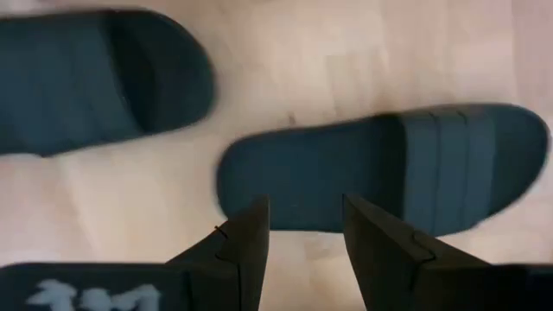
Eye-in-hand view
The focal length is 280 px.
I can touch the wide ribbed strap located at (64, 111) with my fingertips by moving 15.1cm left, 1.9cm up and 8.5cm forward.
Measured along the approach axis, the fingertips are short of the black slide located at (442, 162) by 6.3cm.
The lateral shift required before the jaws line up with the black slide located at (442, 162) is 9.1cm right.
